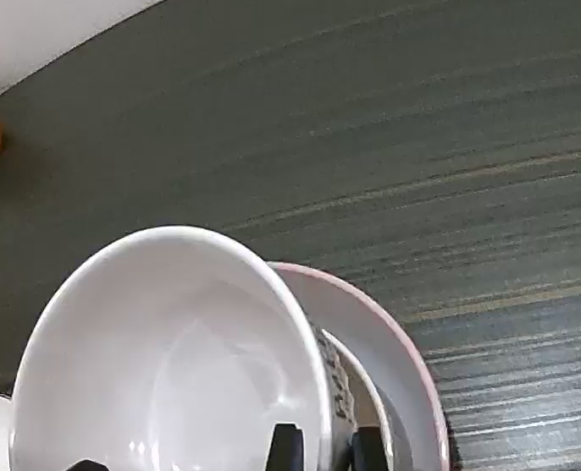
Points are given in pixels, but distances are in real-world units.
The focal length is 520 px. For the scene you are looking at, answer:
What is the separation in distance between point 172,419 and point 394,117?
22.1 centimetres

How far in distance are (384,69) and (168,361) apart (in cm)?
24.4

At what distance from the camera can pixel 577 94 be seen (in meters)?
0.27

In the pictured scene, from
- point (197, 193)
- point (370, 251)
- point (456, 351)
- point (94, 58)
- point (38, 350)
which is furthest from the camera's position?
point (94, 58)

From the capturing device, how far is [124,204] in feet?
1.26

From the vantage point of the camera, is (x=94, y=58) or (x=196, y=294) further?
(x=94, y=58)

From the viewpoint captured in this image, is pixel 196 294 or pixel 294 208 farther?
pixel 294 208

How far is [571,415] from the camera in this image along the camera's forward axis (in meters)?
0.20

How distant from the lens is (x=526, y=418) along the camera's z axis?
20.5cm

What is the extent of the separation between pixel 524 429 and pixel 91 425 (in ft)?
0.60

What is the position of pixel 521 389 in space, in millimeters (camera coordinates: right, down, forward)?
(104, 68, 212)

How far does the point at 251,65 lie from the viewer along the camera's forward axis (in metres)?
0.40

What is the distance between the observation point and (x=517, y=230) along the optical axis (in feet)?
0.81

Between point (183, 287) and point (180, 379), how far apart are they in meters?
0.04

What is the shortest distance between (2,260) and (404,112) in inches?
14.47

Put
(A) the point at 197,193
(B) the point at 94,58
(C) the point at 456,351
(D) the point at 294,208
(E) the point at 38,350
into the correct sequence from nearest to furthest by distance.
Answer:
(E) the point at 38,350 → (C) the point at 456,351 → (D) the point at 294,208 → (A) the point at 197,193 → (B) the point at 94,58

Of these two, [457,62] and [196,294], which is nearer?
[196,294]

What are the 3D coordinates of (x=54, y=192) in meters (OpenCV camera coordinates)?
(-0.212, -0.043, 0.437)

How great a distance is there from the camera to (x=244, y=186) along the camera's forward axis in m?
0.34

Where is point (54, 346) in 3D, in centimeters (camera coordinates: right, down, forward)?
(-8.6, 3.8, 17.2)

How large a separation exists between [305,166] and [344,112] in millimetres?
46

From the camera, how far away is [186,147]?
1.248ft

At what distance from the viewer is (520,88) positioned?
287mm
